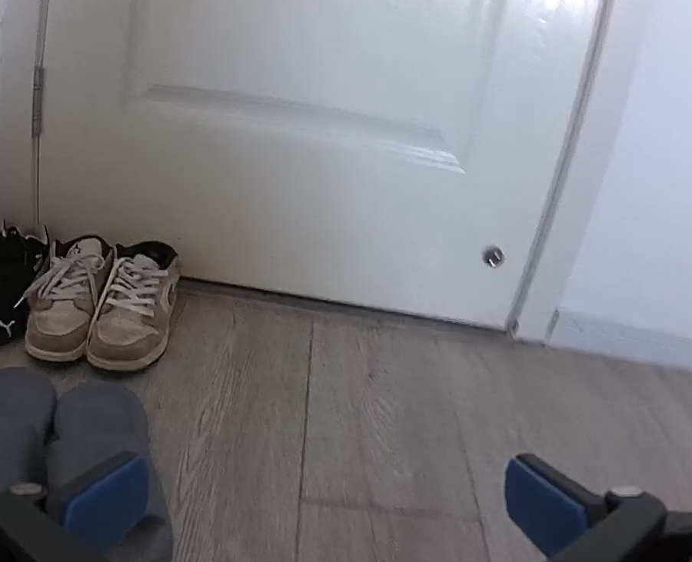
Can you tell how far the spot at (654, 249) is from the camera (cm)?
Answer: 85.3cm
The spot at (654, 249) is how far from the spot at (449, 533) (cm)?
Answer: 60.8cm
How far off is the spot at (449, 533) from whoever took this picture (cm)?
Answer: 52.6cm
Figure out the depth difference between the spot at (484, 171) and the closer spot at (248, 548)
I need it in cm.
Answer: 32.7cm
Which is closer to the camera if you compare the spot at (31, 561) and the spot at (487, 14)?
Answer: The spot at (31, 561)
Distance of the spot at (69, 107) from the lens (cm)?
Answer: 74.6cm
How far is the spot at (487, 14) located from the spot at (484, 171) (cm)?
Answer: 22.5cm
